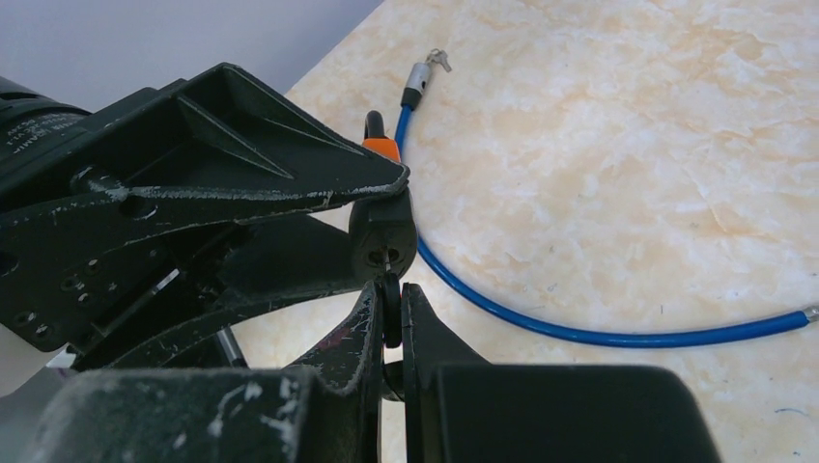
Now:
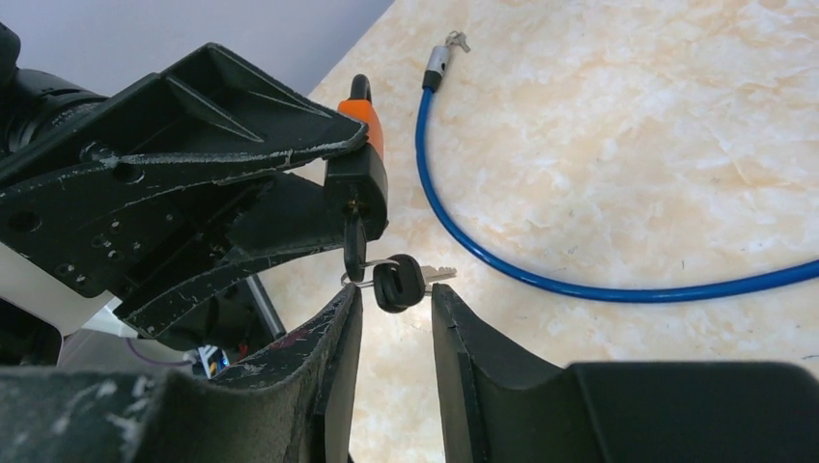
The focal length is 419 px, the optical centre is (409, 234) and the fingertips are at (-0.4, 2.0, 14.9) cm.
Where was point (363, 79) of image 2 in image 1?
[378, 115]
